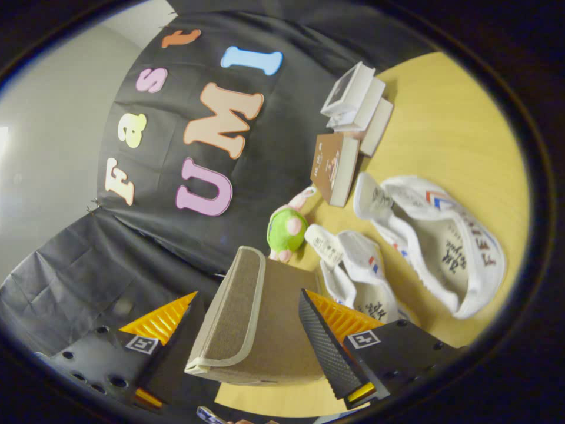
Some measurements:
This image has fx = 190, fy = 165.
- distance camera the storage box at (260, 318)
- Approximately 20.5 centimetres
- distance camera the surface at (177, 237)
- Approximately 107.8 centimetres
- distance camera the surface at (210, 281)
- Approximately 104.1 centimetres
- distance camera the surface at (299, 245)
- Approximately 52.8 centimetres
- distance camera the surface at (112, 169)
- Approximately 91.0 centimetres
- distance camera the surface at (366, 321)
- Approximately 8.7 centimetres
